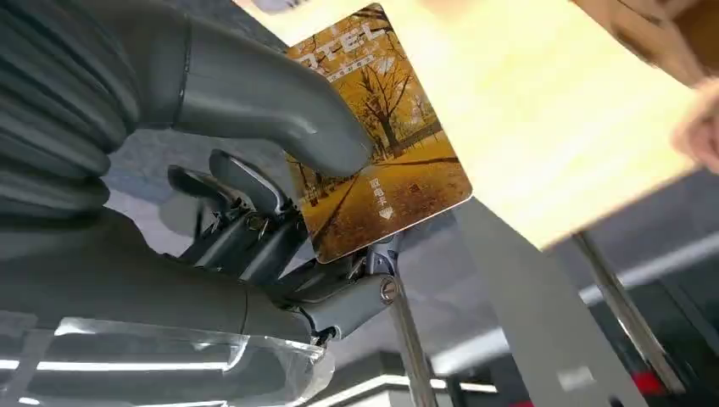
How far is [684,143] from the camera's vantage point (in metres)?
0.360

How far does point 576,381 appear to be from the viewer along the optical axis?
752 mm

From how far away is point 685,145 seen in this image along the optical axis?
1.187 ft

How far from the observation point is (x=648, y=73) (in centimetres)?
29.0

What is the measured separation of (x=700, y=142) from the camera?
35.1 centimetres

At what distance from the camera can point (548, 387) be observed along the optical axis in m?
0.769
